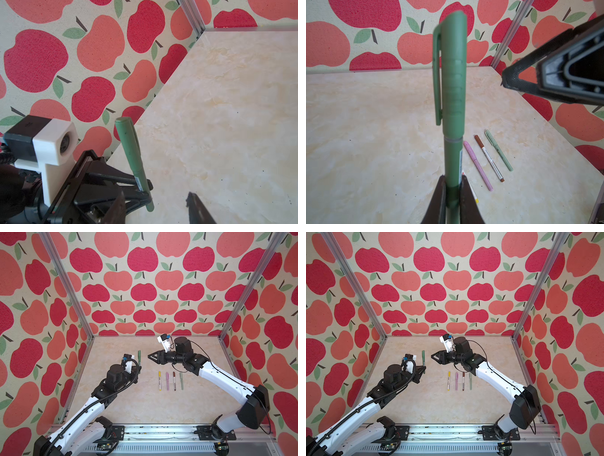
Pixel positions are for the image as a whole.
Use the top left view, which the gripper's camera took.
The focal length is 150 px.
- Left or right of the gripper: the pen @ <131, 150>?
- That's left.
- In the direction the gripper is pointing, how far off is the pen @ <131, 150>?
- It's 1.9 inches.
